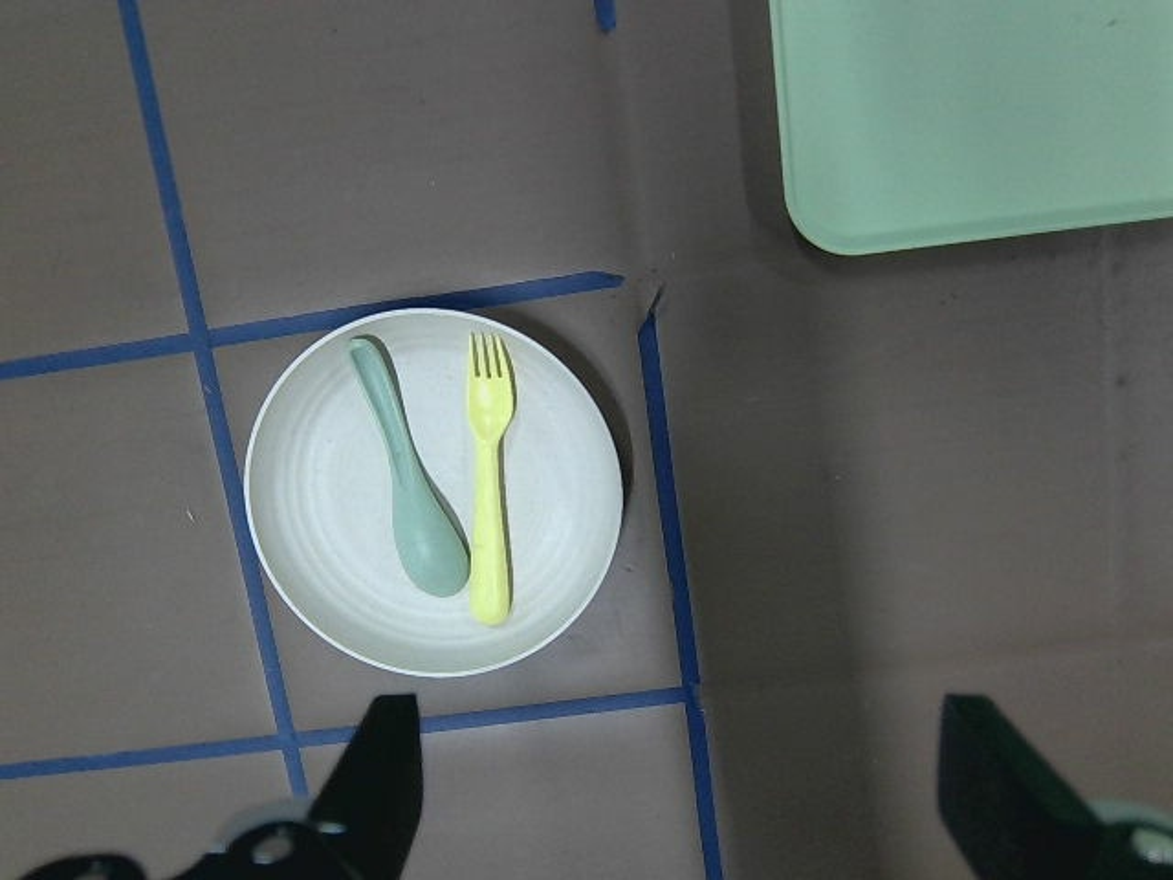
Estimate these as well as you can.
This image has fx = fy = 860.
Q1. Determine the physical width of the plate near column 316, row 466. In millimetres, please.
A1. Around 206 millimetres across.

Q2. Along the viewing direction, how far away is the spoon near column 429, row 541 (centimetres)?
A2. 48.4 centimetres from the camera.

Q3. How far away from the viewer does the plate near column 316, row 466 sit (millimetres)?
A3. About 486 millimetres.

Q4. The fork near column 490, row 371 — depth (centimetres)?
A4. 46.7 centimetres from the camera.

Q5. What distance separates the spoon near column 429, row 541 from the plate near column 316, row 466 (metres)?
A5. About 0.077 metres.

